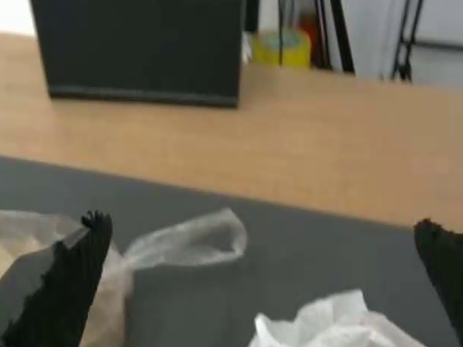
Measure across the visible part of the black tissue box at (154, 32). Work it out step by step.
Real span ≈ 19.7 cm
Edges: (36, 32), (241, 32)
Apparent span = 241 − 36 = 205 px
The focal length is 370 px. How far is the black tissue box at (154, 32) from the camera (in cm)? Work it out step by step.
Depth = focal length × real span / apparent span = 370 × 19.7 / 205 = 35.6 cm
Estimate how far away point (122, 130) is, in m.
0.34
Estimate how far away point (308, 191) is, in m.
0.30
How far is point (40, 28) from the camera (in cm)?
34.8
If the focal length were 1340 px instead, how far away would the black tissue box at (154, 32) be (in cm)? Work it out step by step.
Depth = focal length × real span / apparent span = 1340 × 19.7 / 205 = 128.8 cm
